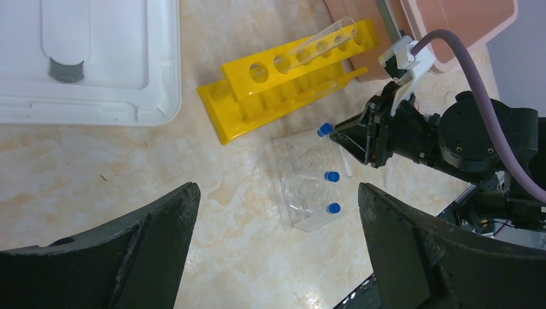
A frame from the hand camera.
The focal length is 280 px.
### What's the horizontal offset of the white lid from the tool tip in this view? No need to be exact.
176 millimetres left

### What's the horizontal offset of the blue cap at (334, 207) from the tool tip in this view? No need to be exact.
69 millimetres right

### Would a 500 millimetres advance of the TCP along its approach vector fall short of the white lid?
no

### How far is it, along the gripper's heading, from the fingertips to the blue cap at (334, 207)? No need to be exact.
89 millimetres

